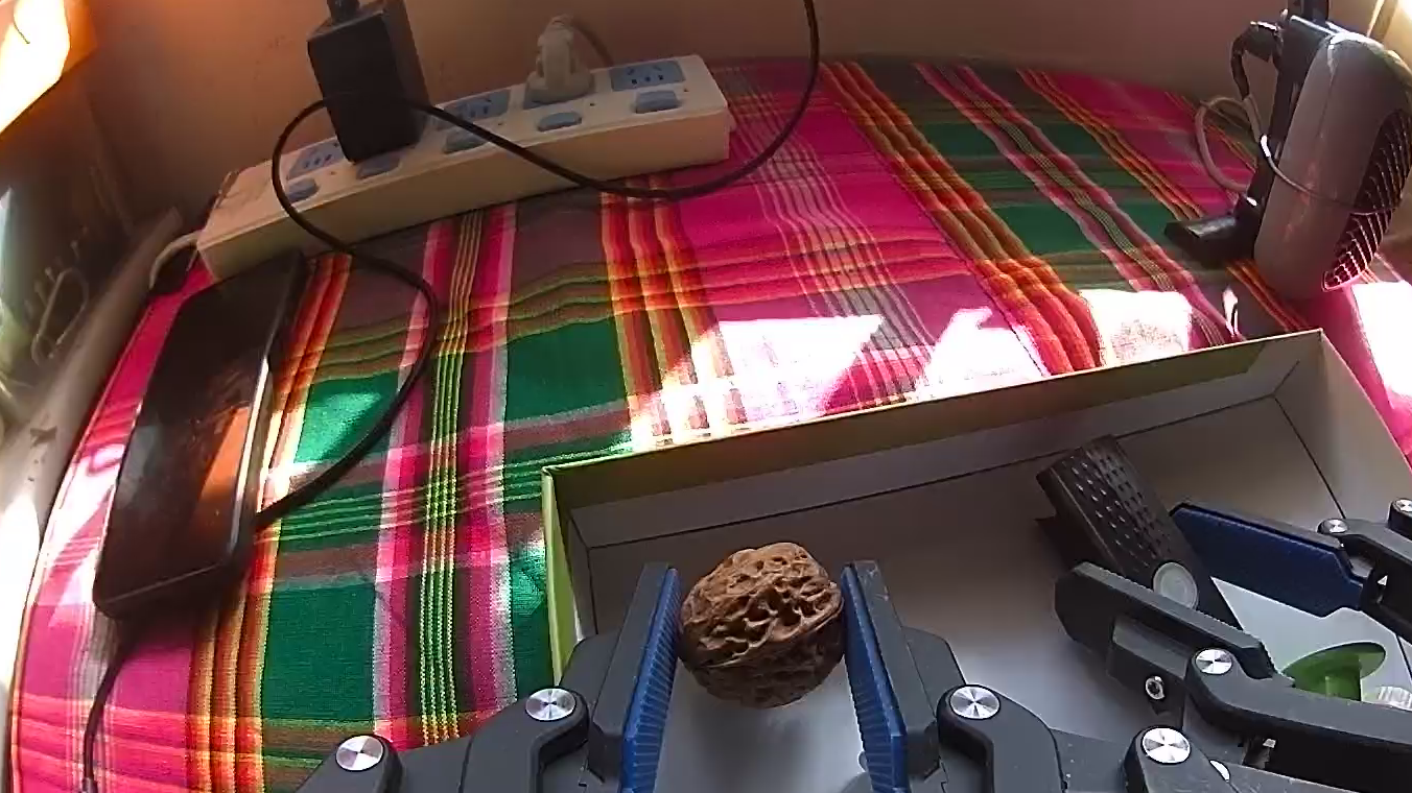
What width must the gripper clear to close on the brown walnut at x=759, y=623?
3.0 centimeters
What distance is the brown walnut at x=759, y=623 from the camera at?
10.4 centimeters
